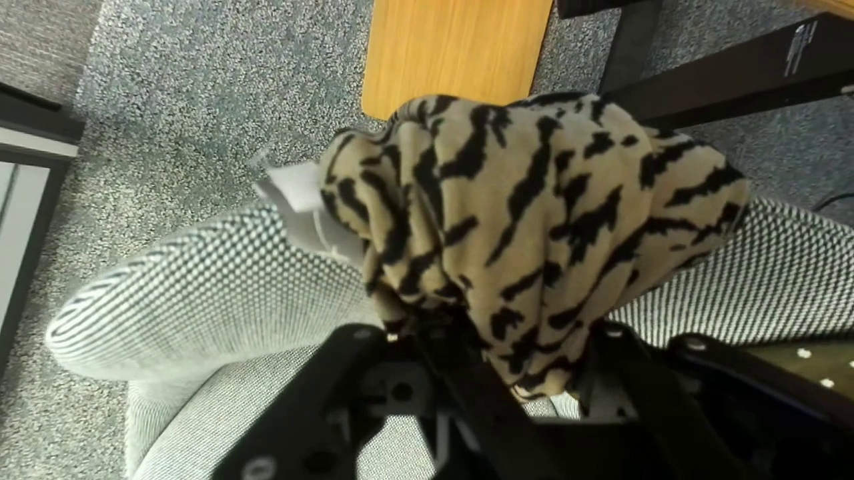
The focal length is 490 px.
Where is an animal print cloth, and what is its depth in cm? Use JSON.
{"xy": [528, 201], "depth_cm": 10.6}
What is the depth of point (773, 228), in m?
0.139
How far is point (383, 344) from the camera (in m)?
0.118
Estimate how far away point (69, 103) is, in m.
0.872
